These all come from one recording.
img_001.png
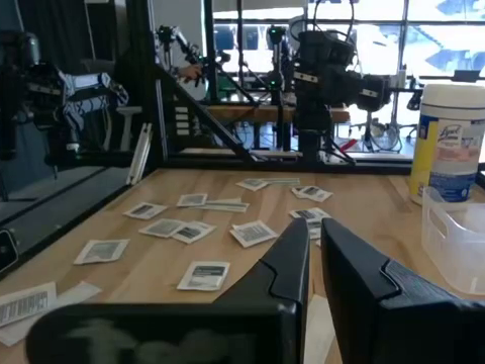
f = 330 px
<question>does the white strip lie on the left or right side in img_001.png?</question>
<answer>left</answer>
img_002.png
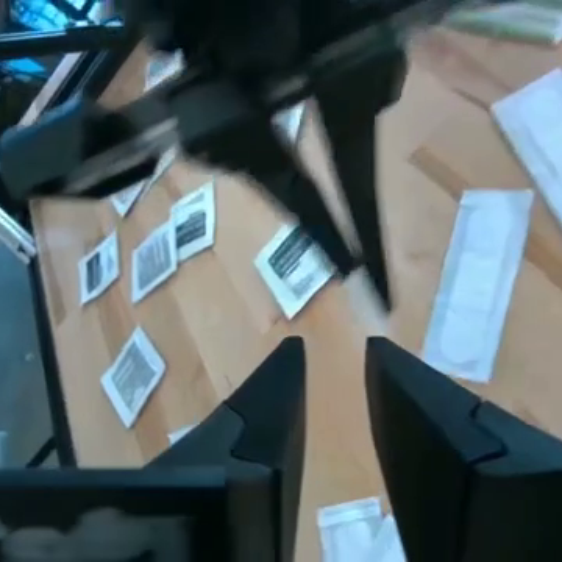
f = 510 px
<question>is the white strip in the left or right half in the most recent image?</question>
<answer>right</answer>
